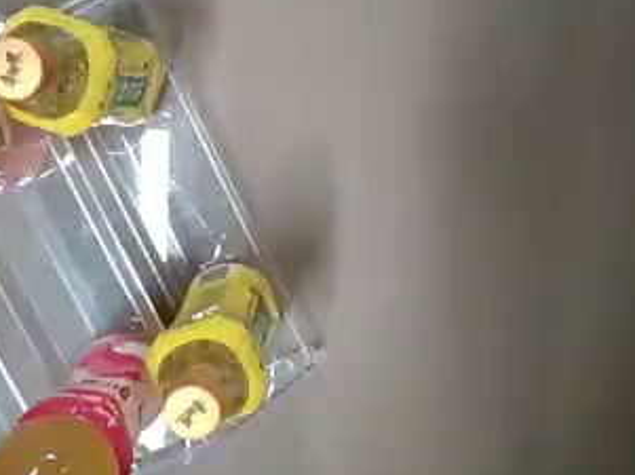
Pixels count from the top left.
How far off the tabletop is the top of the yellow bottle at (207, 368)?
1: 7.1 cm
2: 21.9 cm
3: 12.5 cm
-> 2: 21.9 cm
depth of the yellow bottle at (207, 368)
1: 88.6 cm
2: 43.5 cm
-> 2: 43.5 cm
